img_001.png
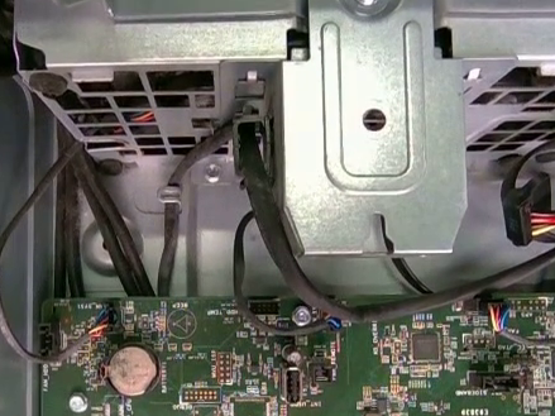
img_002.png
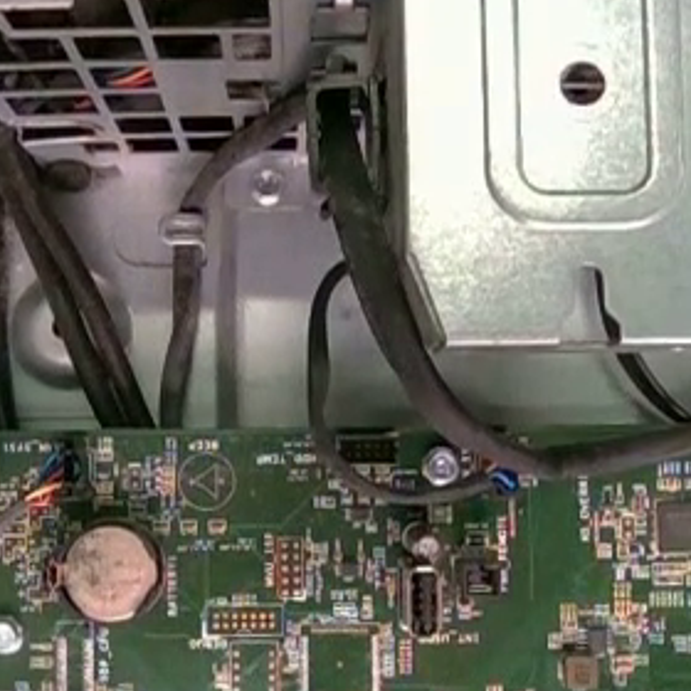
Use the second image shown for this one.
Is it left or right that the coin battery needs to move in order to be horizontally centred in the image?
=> Right
